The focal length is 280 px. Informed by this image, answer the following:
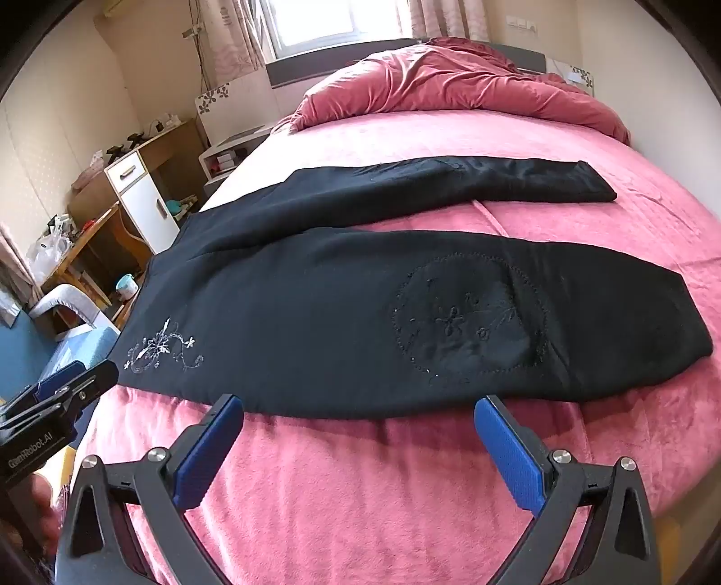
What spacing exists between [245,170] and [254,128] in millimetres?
1203

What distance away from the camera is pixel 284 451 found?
7.64 inches

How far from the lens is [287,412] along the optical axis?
0.210m

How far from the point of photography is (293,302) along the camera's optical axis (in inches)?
10.88

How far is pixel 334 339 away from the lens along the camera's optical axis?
24.1cm

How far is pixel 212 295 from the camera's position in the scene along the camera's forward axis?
310 millimetres

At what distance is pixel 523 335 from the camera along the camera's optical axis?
0.204 metres

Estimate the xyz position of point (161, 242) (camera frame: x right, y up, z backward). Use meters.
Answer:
(-1.157, 0.428, -1.295)

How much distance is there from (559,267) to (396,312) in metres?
0.192

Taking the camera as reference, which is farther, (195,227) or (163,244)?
(163,244)

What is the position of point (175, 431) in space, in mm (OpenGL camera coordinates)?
(-181, -116, -213)

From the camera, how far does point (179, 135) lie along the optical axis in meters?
1.440

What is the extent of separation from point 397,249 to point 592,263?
0.793 ft

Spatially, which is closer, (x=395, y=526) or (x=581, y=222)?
(x=395, y=526)

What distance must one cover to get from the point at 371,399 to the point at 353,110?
3.573 feet

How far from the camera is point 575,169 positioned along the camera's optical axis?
1.225 feet

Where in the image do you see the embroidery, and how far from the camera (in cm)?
(162, 347), 27.6 cm

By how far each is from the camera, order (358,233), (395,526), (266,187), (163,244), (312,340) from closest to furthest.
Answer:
(395,526) → (312,340) → (358,233) → (266,187) → (163,244)

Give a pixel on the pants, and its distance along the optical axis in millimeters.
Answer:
(316, 306), 267 millimeters
